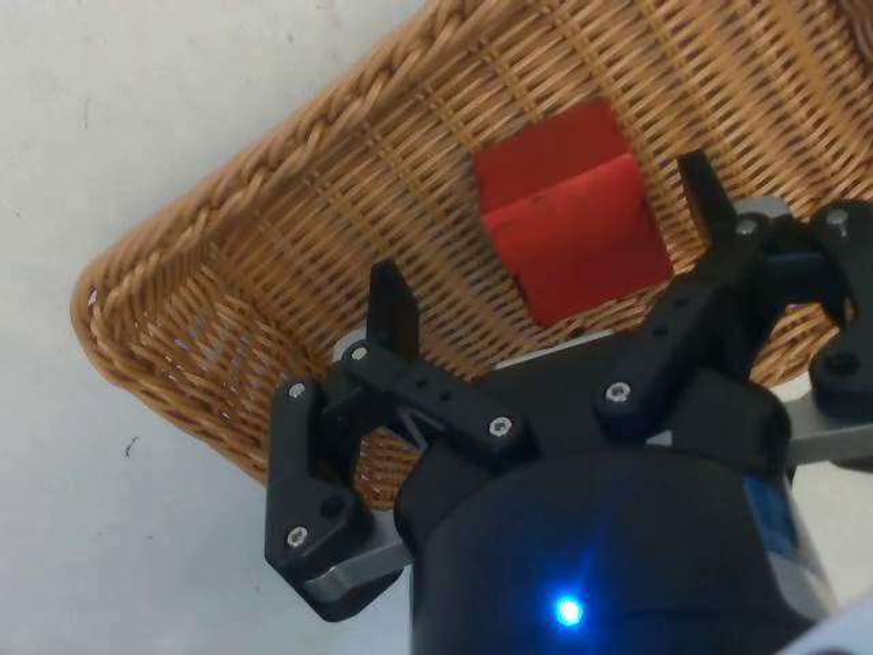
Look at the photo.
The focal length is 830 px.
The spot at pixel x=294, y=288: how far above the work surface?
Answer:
15 millimeters
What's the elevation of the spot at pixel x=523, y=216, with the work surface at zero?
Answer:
70 millimeters
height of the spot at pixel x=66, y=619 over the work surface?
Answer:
0 millimeters
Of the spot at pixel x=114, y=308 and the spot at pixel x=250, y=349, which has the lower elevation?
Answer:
the spot at pixel x=250, y=349
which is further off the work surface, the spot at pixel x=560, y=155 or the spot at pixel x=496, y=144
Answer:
the spot at pixel x=560, y=155
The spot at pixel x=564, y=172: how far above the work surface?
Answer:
63 millimeters
